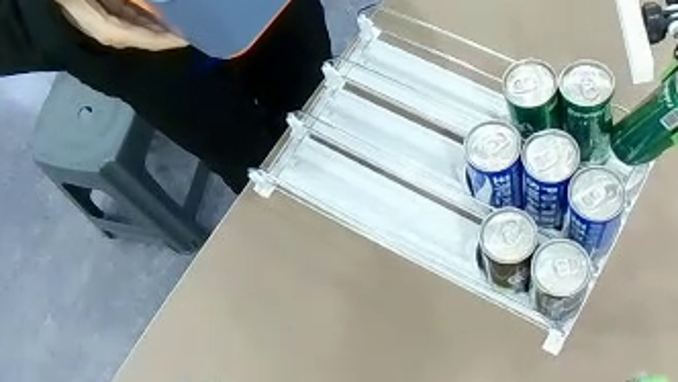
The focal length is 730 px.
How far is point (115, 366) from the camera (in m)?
1.67
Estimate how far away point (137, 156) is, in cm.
148.5
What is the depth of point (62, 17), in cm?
59.5
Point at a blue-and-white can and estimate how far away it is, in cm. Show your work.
Pixel: (597, 193)
Opposite edges: (568, 212), (623, 212)
Span in the image = 623 - 568 = 55 px
Real span: about 4.8 cm
Depth = focal length * real span / span in the image = 730 * 4.8 / 55 = 63.7 cm
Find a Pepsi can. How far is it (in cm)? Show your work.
Pixel: (493, 146)
Opposite edges: (466, 164), (519, 164)
Span in the image = 519 - 466 = 53 px
Real span: about 4.7 cm
Depth = focal length * real span / span in the image = 730 * 4.7 / 53 = 64.7 cm
